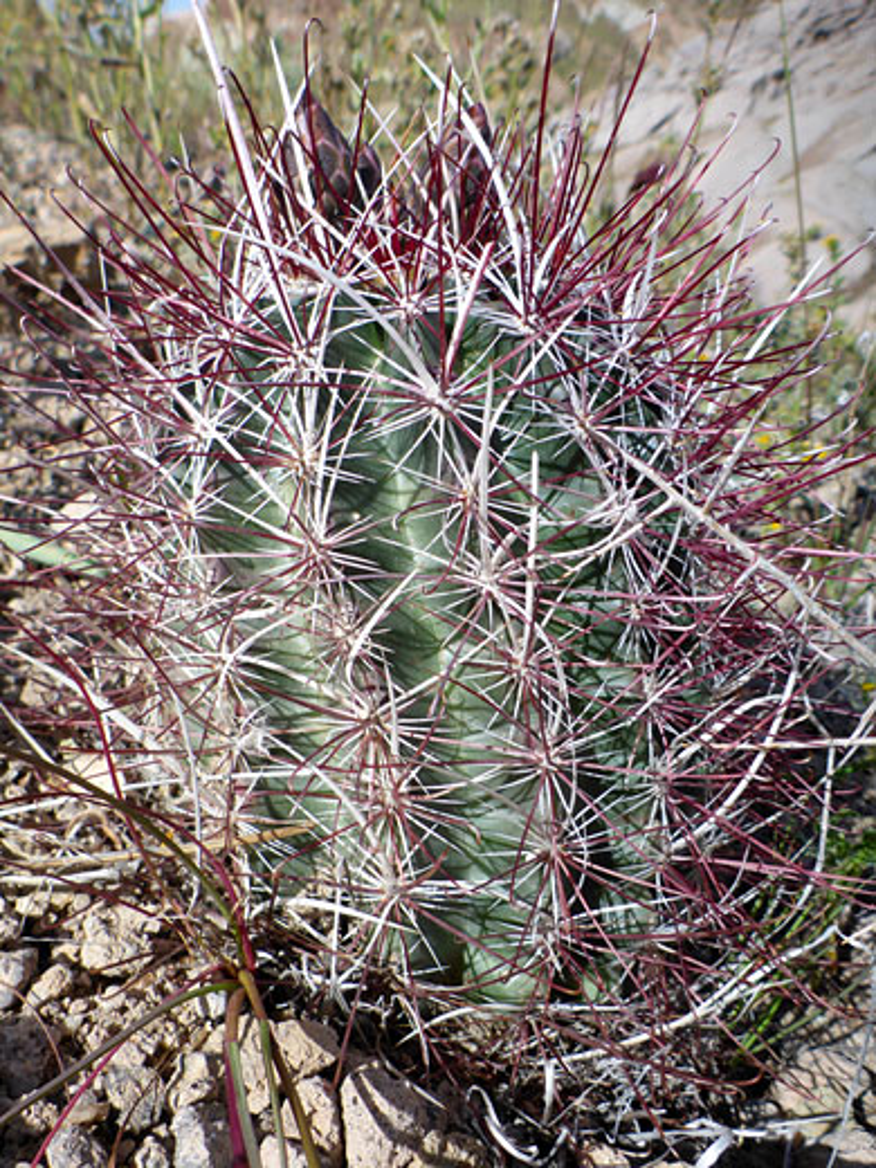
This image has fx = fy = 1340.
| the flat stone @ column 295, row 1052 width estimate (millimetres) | 19 |
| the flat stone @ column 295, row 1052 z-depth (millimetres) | 256 |
